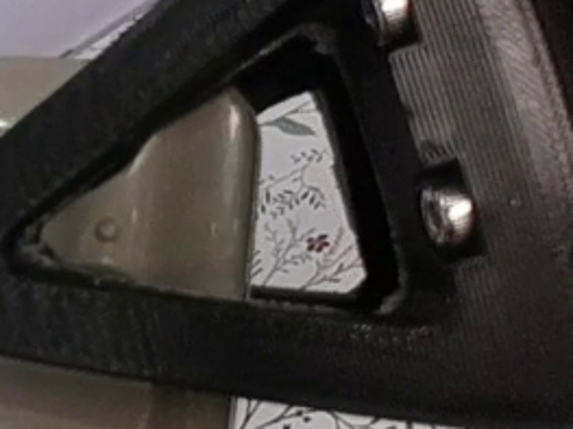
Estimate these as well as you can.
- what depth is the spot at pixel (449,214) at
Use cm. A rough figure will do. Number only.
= 7
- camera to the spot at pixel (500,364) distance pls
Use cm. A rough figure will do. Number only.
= 7
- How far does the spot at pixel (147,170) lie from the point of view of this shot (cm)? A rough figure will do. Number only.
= 9
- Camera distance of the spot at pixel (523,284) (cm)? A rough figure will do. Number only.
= 7
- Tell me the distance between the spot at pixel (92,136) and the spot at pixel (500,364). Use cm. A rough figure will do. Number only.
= 5
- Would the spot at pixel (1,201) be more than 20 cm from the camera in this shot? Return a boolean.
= false
